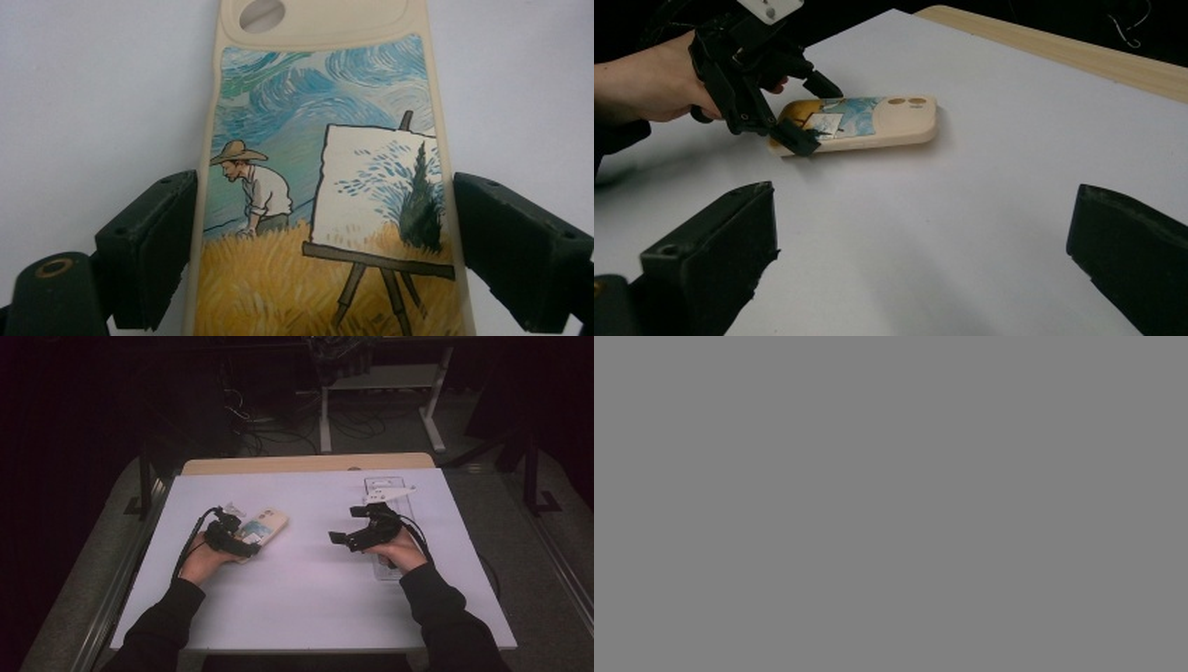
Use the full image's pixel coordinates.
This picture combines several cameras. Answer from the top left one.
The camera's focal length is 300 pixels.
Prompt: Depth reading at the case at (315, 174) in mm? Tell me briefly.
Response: Roughly 79 mm.

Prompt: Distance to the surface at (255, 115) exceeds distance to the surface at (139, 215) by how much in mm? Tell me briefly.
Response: by 21 mm

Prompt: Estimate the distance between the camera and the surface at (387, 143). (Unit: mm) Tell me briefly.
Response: About 82 mm.

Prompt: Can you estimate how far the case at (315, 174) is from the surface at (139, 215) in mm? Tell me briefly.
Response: approx 42 mm

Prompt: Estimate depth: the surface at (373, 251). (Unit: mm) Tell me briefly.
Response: 72 mm.

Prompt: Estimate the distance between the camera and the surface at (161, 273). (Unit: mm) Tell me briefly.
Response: 68 mm from the camera.

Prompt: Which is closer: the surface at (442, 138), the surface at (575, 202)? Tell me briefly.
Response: Going with the surface at (442, 138).

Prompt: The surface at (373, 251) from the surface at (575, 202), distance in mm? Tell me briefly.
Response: About 101 mm.

